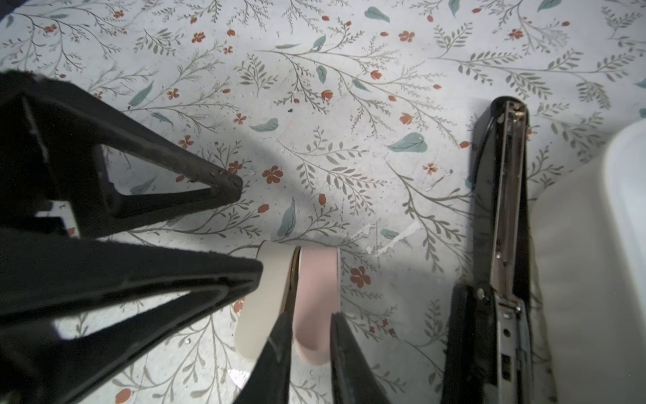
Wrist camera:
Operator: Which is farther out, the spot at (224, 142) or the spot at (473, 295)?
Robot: The spot at (224, 142).
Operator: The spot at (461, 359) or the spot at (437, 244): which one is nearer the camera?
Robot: The spot at (461, 359).
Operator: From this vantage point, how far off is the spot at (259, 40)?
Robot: Roughly 25.6 cm.
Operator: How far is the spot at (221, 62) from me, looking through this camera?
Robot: Roughly 24.9 cm.
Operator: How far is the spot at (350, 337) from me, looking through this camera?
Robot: Roughly 7.7 cm.
